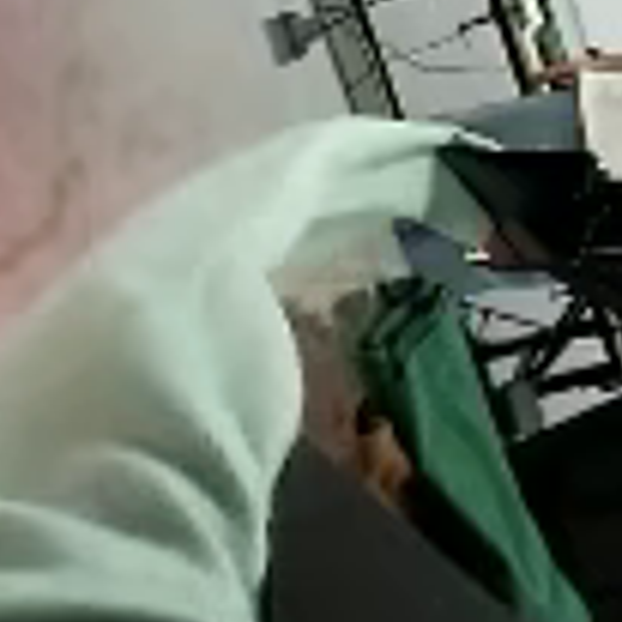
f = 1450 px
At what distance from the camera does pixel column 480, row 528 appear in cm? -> Around 102.4 cm.
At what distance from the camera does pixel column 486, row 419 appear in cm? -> Around 112.4 cm.
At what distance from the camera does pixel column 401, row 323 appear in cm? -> Around 107.4 cm.
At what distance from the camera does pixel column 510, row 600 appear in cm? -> Around 104.0 cm.
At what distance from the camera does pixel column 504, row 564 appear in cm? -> Around 102.8 cm.
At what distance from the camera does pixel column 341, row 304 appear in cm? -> Around 103.1 cm.
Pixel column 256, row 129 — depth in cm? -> Around 94.7 cm.
